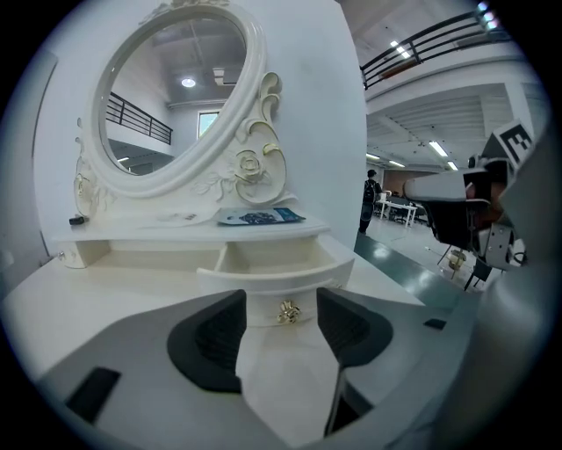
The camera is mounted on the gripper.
Question: Where along the depth axis is pixel x=202, y=176, counting from the camera? Answer in cm.
Answer: From where the picture was taken, pixel x=202, y=176 is about 24.6 cm away.

Question: Compute the depth of pixel x=171, y=199 in camera coordinates. Answer in cm.
Answer: By my estimate, pixel x=171, y=199 is 23.9 cm from the camera.

Question: Camera-to-pixel x=333, y=302 range? Answer in cm.
Answer: The z-distance from the camera to pixel x=333, y=302 is 6.8 cm.

Question: What depth does the camera see pixel x=255, y=114 at? Answer in cm.
Answer: Pixel x=255, y=114 appears at a camera distance of 23.1 cm.

Question: Which object has the greater depth, pixel x=198, y=141 or pixel x=229, y=244?
Answer: Looking at pixel x=198, y=141 and pixel x=229, y=244, the one further back is pixel x=198, y=141.

Question: How far is it from pixel x=171, y=199 over to pixel x=333, y=302? Answer in cm.
Answer: The direct distance between pixel x=171, y=199 and pixel x=333, y=302 works out to 33.1 cm.

